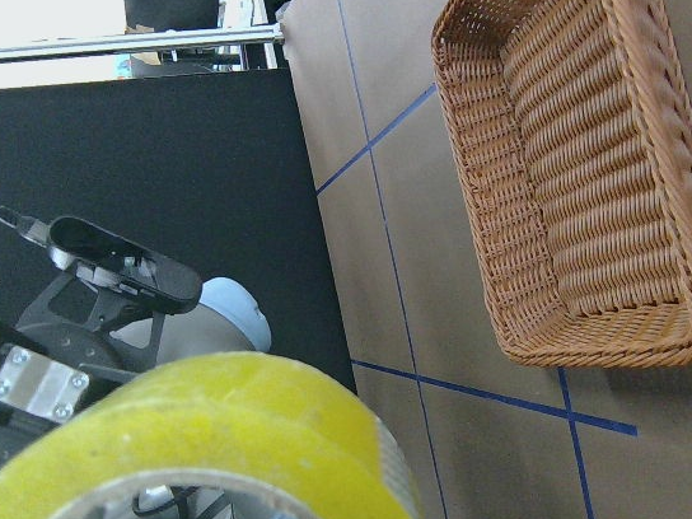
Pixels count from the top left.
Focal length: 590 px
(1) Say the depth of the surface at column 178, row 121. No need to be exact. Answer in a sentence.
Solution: In camera coordinates, the surface at column 178, row 121 has a depth of 1.33 m.
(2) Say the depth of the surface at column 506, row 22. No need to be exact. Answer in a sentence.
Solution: In camera coordinates, the surface at column 506, row 22 has a depth of 0.55 m.
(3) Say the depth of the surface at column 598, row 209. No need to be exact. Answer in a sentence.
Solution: In camera coordinates, the surface at column 598, row 209 has a depth of 0.49 m.
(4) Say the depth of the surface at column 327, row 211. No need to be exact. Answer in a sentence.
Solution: In camera coordinates, the surface at column 327, row 211 has a depth of 1.32 m.
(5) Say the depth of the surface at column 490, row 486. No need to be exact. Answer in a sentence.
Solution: In camera coordinates, the surface at column 490, row 486 has a depth of 0.80 m.
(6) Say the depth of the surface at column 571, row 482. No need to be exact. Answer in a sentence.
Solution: In camera coordinates, the surface at column 571, row 482 has a depth of 0.62 m.
